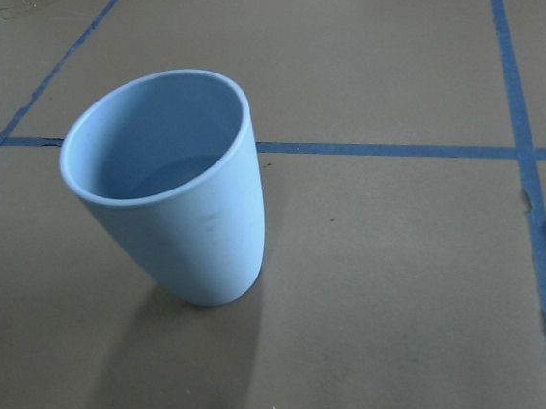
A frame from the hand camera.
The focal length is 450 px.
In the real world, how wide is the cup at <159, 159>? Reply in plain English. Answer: In reality, the cup at <159, 159> is 7.2 cm wide.
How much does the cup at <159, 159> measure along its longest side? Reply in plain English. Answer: The maximum extent of the cup at <159, 159> is roughly 10.9 cm.
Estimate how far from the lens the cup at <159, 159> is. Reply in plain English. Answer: The cup at <159, 159> appears at a camera distance of 23.4 cm.
